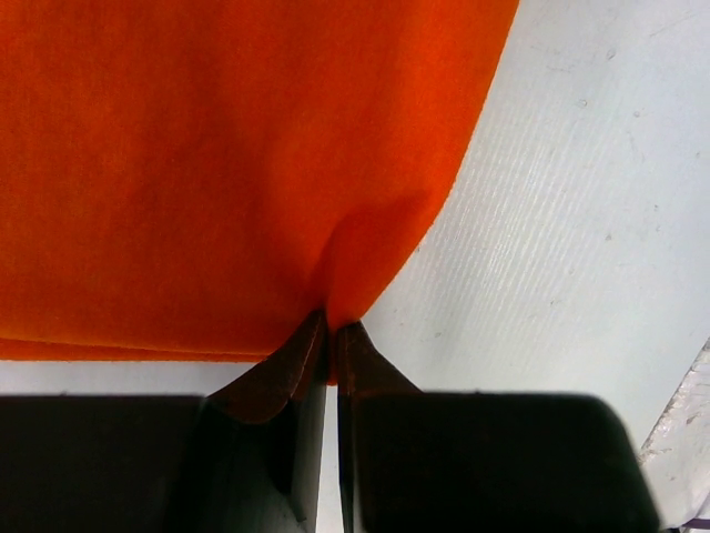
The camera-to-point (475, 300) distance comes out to 17.0 cm.
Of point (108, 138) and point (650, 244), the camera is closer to point (108, 138).
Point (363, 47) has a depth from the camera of 11.9 cm.
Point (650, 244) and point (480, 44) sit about 12.5 cm from each other.
